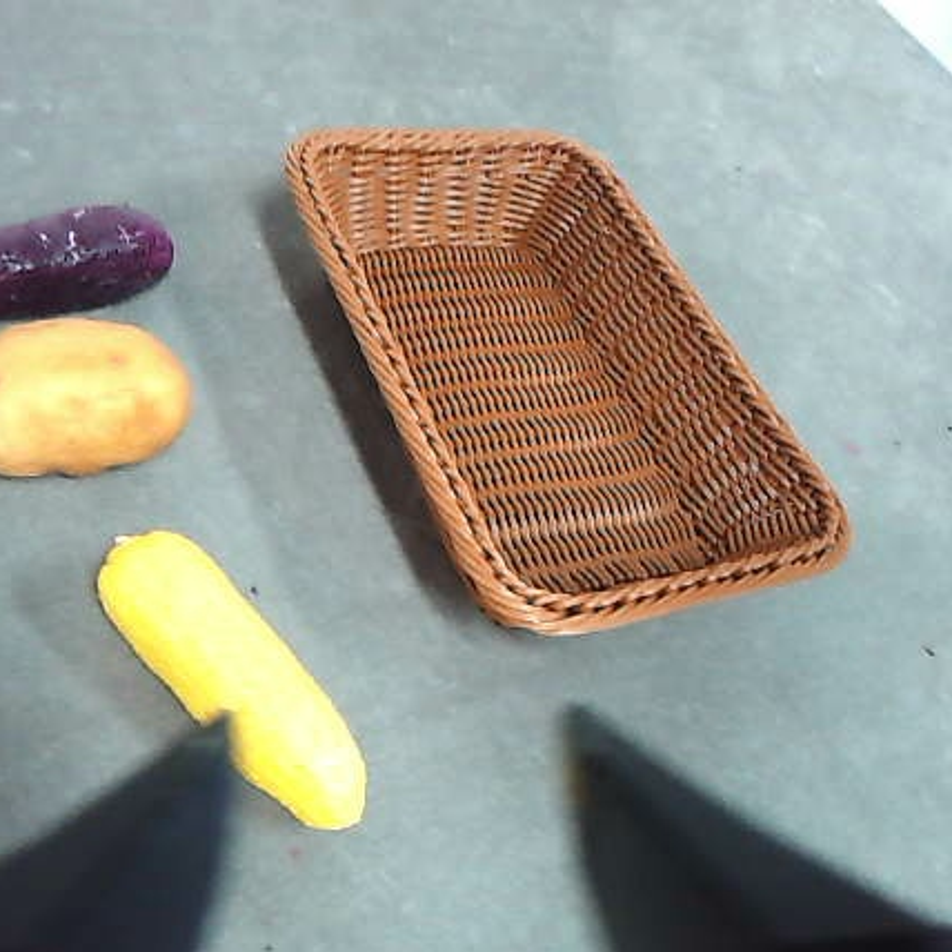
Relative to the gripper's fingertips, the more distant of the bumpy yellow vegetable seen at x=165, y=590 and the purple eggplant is the purple eggplant.
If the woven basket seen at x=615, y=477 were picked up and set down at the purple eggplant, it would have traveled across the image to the left.
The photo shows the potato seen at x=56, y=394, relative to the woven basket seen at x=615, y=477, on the left.
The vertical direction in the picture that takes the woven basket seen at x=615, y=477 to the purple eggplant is up.
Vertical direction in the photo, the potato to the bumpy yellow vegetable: down.
